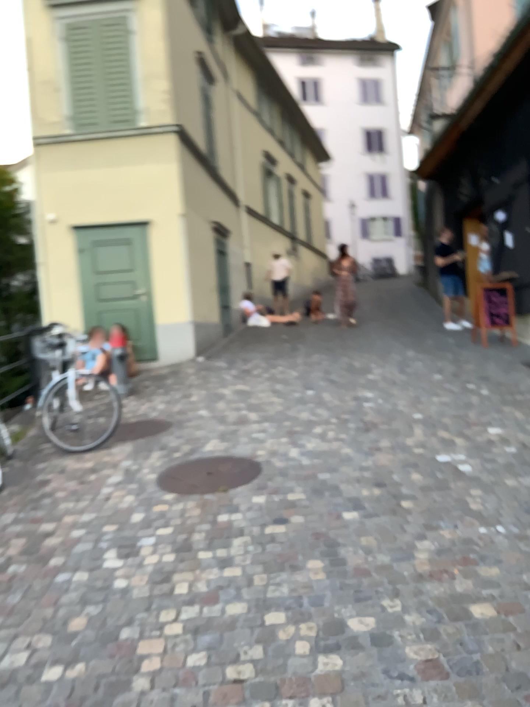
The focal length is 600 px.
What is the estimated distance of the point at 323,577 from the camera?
2.70 m

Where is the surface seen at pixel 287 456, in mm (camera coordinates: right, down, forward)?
(173, 816, 4438)

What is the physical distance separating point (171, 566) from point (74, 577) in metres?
0.46

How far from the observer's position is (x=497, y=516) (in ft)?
10.4

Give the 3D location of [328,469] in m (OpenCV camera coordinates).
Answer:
(0.44, 0.84, 4.08)

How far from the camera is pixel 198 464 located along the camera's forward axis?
14.4 ft

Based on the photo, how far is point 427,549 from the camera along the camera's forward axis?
2.88 metres

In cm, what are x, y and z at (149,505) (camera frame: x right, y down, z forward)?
(-71, 99, 371)

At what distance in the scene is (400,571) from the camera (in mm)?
2689

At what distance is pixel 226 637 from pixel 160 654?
0.26 m

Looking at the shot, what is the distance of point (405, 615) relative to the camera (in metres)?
2.36

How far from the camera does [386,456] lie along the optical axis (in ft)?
14.0

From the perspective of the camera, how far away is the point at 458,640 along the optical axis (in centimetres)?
218

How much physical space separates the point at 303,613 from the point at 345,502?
1.13 meters

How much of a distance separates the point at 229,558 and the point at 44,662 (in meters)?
0.98

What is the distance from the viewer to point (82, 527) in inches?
136
